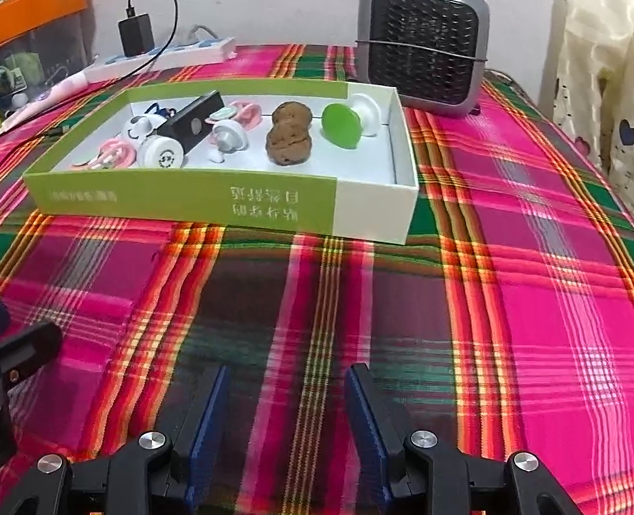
In this picture, how far from the camera is the point at (157,384)? Roughly 120 mm
Would you say the point at (137,460) lies more than 90 mm from where the camera is? True or false? False
What depth does the camera see the point at (499,35) at? Roughly 493 mm
Is distance camera to the point at (120,409) smaller than 50 mm? True or false? False
